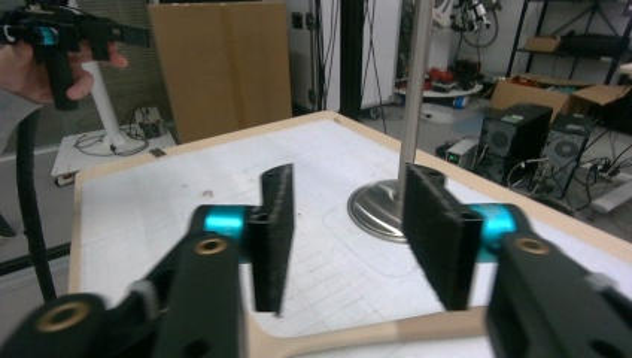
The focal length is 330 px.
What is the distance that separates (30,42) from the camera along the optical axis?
13.19 inches

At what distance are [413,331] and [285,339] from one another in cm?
11.3

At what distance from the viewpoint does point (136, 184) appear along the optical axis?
1.753 ft

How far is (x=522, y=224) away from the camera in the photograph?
7.6 cm

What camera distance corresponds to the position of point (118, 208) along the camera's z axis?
18.67 inches

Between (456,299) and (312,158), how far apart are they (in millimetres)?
522

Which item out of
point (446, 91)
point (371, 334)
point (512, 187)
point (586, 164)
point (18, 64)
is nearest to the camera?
point (371, 334)

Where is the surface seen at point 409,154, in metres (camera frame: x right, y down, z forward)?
(0.115, -0.030, 0.399)

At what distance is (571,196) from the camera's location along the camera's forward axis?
1573 millimetres

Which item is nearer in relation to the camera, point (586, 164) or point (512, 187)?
point (512, 187)

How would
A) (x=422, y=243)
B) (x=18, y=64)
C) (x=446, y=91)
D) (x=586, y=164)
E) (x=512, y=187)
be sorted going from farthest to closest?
1. (x=446, y=91)
2. (x=586, y=164)
3. (x=512, y=187)
4. (x=18, y=64)
5. (x=422, y=243)

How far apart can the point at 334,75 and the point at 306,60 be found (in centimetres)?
66.5

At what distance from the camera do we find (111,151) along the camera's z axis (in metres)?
2.00

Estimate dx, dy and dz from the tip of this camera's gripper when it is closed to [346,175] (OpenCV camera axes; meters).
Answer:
(0.042, -0.012, 0.420)

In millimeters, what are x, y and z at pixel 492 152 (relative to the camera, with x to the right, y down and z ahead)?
(889, -128, 1622)

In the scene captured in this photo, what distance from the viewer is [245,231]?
7.8 centimetres

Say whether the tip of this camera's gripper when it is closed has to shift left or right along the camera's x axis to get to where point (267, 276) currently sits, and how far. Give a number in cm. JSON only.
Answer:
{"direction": "left", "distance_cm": 2.1}

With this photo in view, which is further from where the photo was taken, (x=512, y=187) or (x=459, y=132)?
(x=459, y=132)

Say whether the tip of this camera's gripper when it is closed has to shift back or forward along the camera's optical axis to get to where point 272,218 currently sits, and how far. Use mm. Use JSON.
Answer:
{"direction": "back", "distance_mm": 34}

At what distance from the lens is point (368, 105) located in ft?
8.43

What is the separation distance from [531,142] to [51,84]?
1.86 m

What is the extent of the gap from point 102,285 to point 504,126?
1674mm

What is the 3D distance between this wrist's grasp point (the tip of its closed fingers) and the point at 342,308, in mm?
229

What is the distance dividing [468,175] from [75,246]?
1.867ft

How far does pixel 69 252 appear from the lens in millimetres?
1305

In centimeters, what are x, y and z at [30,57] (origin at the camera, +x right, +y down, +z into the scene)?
(-30.6, -13.0, 34.5)

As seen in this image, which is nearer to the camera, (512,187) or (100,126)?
(512,187)
